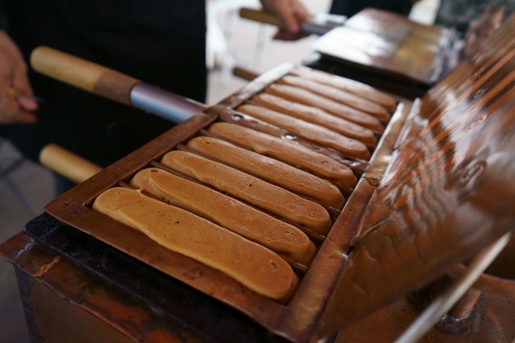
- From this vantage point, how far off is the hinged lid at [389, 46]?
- approximately 0.601 m
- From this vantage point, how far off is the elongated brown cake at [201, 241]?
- approximately 0.298 m
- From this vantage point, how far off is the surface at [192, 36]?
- approximately 0.625 m
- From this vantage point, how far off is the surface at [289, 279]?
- approximately 0.289 m
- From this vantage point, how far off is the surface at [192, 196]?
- approximately 0.328 m
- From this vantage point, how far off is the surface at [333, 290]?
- approximately 0.286 m
